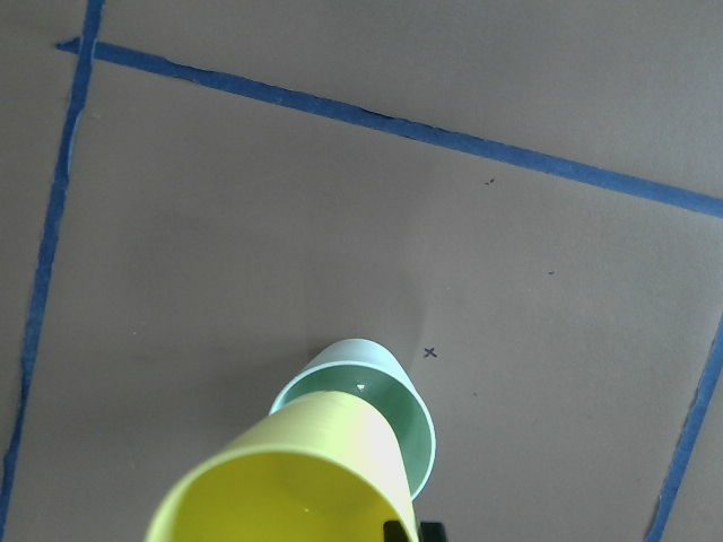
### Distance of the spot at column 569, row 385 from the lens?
12.3 inches or so.

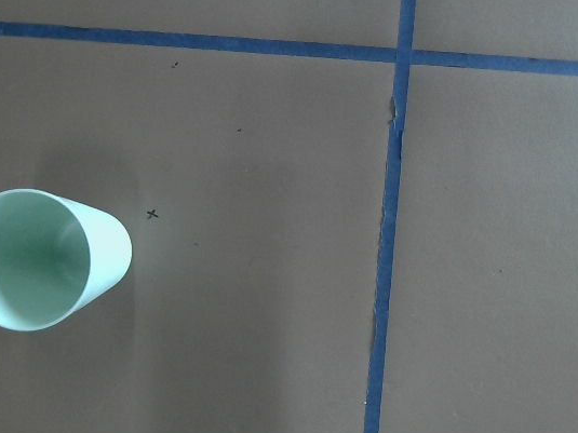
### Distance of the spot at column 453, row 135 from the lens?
13.3 inches or so.

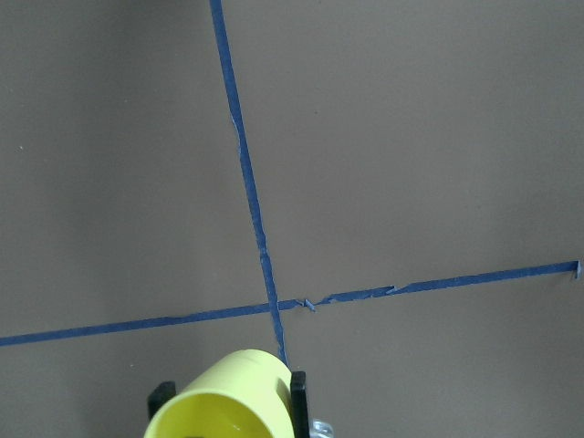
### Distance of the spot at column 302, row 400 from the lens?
8.2 inches or so.

